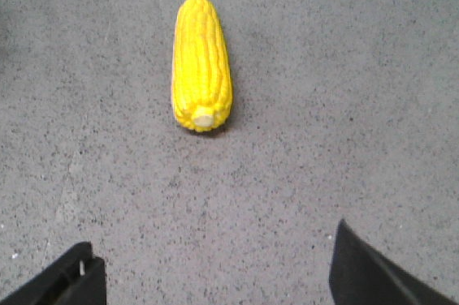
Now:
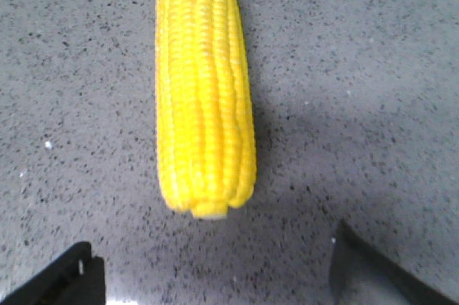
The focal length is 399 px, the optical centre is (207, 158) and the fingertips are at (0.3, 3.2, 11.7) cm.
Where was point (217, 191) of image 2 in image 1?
[207, 94]
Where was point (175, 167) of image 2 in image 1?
[182, 84]
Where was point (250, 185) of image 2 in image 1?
[228, 96]
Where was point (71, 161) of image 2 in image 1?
[116, 112]
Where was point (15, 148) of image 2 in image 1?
[80, 105]
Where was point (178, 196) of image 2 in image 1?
[183, 102]
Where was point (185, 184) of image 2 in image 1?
[187, 93]
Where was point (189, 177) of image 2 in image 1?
[190, 88]
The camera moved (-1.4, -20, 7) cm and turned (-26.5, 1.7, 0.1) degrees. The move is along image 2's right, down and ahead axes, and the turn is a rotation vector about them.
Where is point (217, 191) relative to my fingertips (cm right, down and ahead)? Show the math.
In image 1: (207, 94)
Lens distortion: small
Corrected for the turn = (207, 94) rotated by (26.5, -1.7, -0.1) degrees = (193, -128)
Parallax in y = -128 - 191 = -319 px
Pixels from centre = -128 - 158 = -286 px
Depth = (focal length × move down - pixels from centre × move ahead) / parallax = (399 × (-20) - (-286) × 7) / (-319) = (-7980 - (-2002)) / (-319) = -5978 / (-319) = 18.7 cm
Right of the camera = (x - centre x) × depth / focal length = (217 - 207) × 18.7 / 399 = 0.5 cm
Down from the camera = (y - centre y) × depth / focal length = (191 - 158) × 18.7 / 399 = 1.5 cm
Offset = (right, down, depth) - fingertips = (0.5, 1.5, 18.7) - (0.3, 3.2, 11.7) = (0.2, -1.7, 7.0) cm
Between the fingers? no
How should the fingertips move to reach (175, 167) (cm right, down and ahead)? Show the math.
In image 1: (182, 84)
Lens distortion: small
Corrected for the turn = (182, 84) rotated by (26.5, -1.7, -0.1) degrees = (162, -143)
Parallax in y = -143 - 167 = -310 px
Pixels from centre = -143 - 158 = -301 px
Depth = (focal length × move down - pixels from centre × move ahead) / parallax = (399 × (-20) - (-301) × 7) / (-310) = (-7980 - (-2107)) / (-310) = -5873 / (-310) = 18.9 cm
Right of the camera = (x - centre x) × depth / focal length = (175 - 207) × 18.9 / 399 = -1.5 cm
Down from the camera = (y - centre y) × depth / focal length = (167 - 158) × 18.9 / 399 = 0.4 cm
Offset = (right, down, depth) - fingertips = (-1.5, 0.4, 18.9) - (0.3, 3.2, 11.7) = (-1.8, -2.8, 7.2) cm
Between the fingers? no
